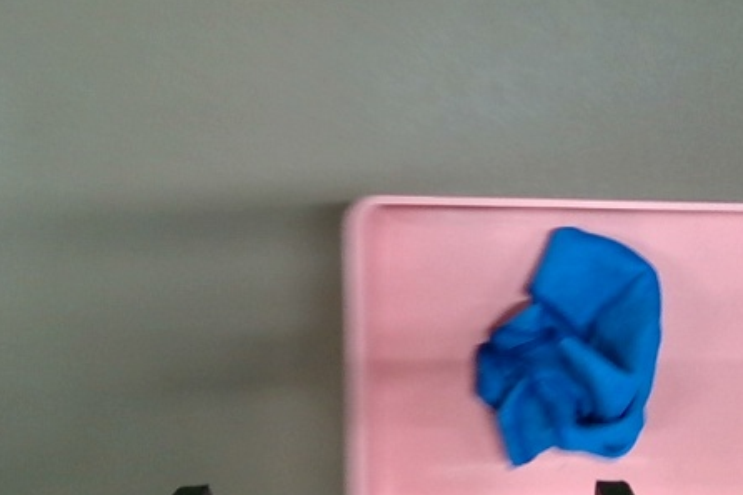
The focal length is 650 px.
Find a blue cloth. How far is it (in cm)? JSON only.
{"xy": [567, 369], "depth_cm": 36.8}
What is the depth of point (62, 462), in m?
0.405
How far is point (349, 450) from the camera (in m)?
0.417
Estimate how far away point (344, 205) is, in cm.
38.5
